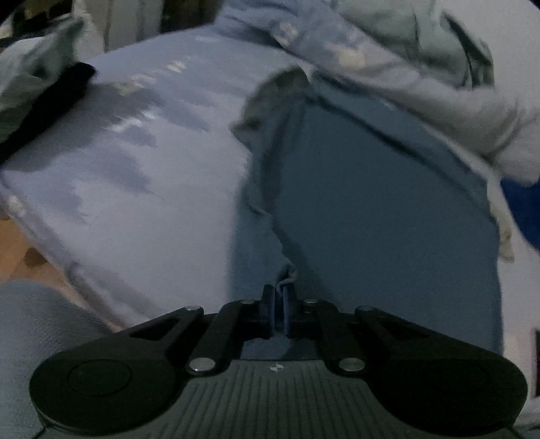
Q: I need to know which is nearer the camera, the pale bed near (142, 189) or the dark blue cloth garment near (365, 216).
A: Closer: the pale bed
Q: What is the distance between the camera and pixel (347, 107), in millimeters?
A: 366 millimeters from the camera.
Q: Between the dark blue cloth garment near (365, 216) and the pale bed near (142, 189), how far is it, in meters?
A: 0.230 meters
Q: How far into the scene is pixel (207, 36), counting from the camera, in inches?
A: Its depth is about 24.0 inches.
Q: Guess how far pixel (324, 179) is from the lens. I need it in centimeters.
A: 27.7 centimeters or so.
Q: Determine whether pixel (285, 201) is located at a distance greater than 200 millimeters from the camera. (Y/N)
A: Y
